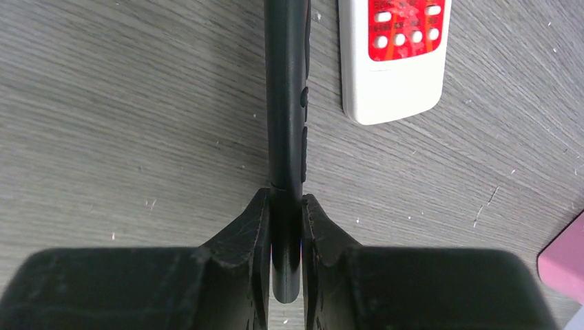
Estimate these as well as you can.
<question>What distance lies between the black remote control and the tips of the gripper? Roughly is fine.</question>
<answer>6 centimeters</answer>
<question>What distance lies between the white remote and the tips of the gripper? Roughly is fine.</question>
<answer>8 centimeters</answer>
